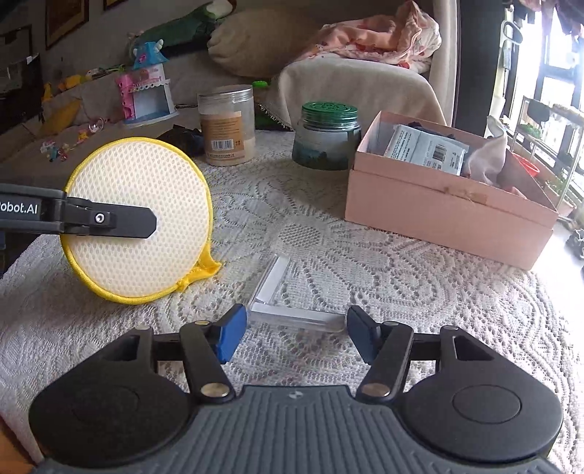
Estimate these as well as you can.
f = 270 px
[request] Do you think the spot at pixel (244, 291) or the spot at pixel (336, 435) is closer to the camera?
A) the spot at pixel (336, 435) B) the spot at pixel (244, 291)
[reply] A)
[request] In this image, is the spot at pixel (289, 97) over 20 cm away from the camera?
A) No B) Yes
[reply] B)
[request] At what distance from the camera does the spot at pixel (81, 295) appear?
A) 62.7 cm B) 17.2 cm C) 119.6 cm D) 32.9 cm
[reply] B)
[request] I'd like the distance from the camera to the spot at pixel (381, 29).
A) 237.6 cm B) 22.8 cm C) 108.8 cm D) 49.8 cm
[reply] D)
